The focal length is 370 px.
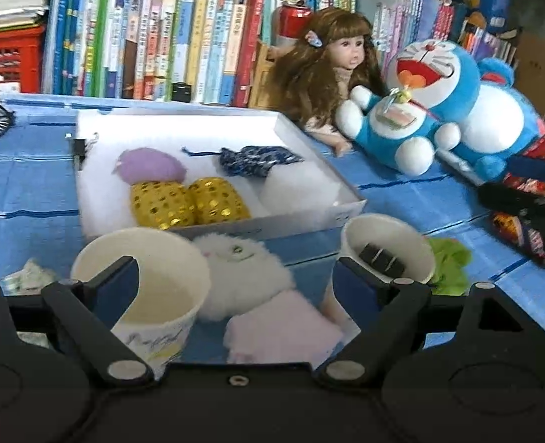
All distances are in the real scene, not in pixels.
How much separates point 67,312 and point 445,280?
0.330m

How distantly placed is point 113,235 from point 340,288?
0.460ft

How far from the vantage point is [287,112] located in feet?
2.066

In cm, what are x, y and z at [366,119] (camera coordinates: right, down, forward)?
(15.6, -16.3, 58.2)

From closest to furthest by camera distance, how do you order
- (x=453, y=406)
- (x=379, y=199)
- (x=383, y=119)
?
1. (x=453, y=406)
2. (x=379, y=199)
3. (x=383, y=119)

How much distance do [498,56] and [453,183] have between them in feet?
1.572

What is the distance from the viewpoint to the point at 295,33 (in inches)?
23.35

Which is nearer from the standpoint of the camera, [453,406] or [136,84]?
[453,406]

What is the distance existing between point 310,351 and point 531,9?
3.489 feet

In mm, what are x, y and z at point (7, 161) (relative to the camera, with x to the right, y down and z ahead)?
(-312, -62, 355)

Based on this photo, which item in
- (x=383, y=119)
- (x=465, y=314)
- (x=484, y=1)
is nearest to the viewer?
(x=465, y=314)

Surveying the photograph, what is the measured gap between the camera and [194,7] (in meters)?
0.542

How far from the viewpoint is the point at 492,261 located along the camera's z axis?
44.3cm

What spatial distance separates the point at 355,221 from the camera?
0.283 m

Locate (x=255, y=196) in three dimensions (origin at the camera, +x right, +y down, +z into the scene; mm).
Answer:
(-19, -29, 423)

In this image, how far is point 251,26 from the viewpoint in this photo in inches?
22.24

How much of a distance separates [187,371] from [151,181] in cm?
31.4

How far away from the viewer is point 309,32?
563 millimetres

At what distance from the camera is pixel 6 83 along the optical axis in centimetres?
42.3

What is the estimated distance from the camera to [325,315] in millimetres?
286

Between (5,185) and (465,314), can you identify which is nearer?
(465,314)

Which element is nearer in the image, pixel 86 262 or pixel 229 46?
pixel 86 262

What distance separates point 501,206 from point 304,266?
194 millimetres
